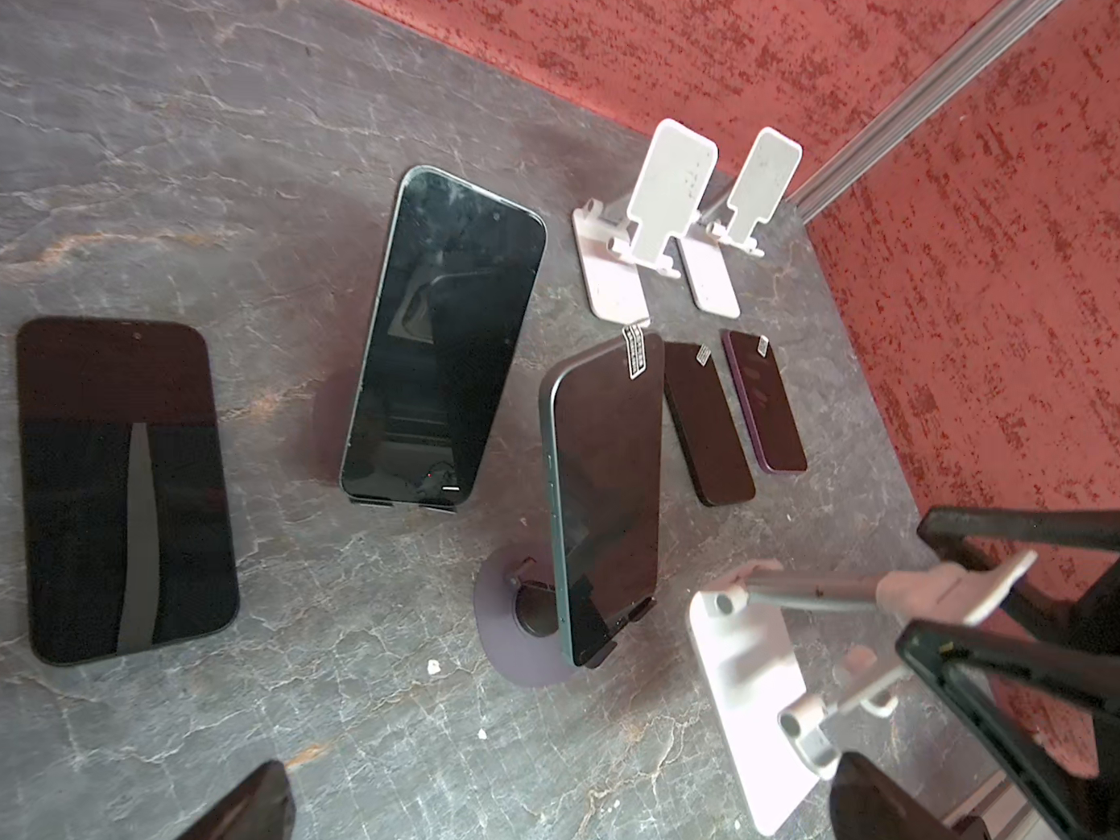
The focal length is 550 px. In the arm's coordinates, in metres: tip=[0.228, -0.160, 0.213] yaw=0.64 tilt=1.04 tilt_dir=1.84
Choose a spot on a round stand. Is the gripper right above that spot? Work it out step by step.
Round stand: at (527, 656)
Where the gripper would land: (321, 782)
Error right in the picture ~ 0.107 m
Error up in the picture ~ 0.061 m
Picture right, in the arm's axes = (cos(yaw), sin(yaw)) = (cos(0.64), sin(0.64)) = (0.802, 0.597)
Picture up, in the arm's axes = (-sin(yaw), cos(yaw)) = (-0.597, 0.802)
Move = error right * picture right + error up * picture up = 0.107 * (0.802, 0.597) + 0.061 * (-0.597, 0.802) = (0.049, 0.113) m
New position = tip + move = (0.228, -0.160) + (0.049, 0.113) = (0.277, -0.047) m
Length of the move = sqrt(0.049**2 + 0.113**2) = 0.123 m
Lined up (within 0.02 m)? 0.123 >= 0.02, so no
